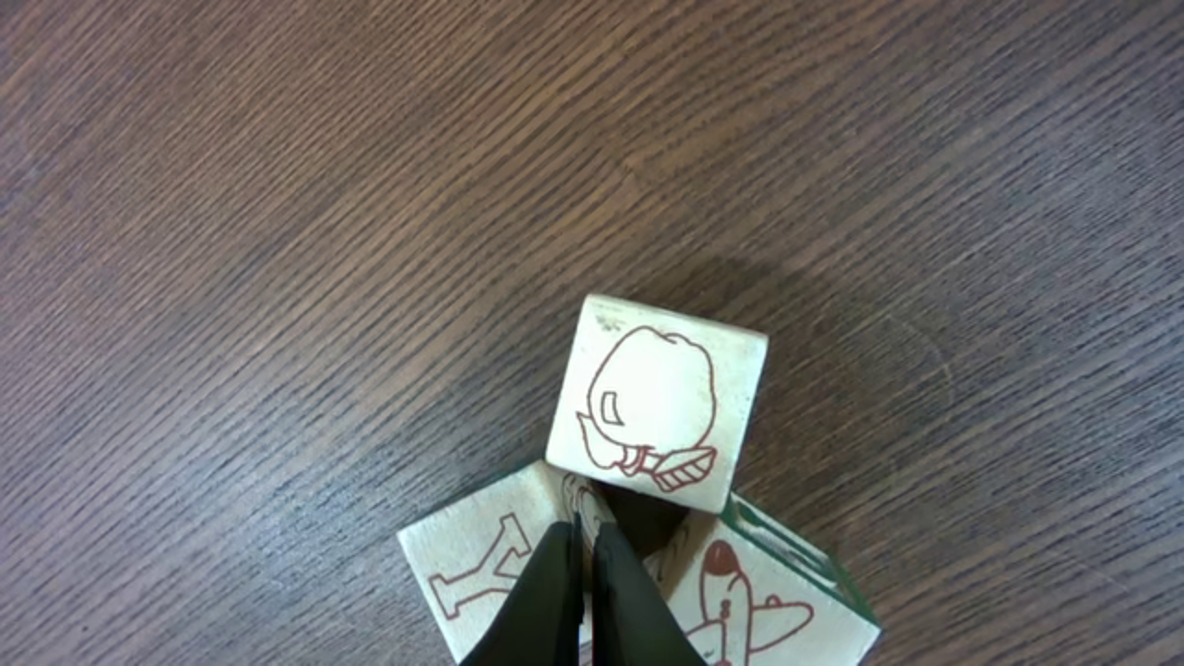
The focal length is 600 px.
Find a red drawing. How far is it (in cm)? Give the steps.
Position in the image: (648, 422)
Opposite edges: (631, 477), (683, 336)
Apparent size = √((683 - 631)² + (477 - 336)²) = 150 px
Real size ≈ 2.4 cm
Distance = focal length · real size / apparent size = 600 · 2.4 / 150 = 9.6 cm
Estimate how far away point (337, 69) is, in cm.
14.0
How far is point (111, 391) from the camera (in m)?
0.151
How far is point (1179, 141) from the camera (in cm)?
10.8
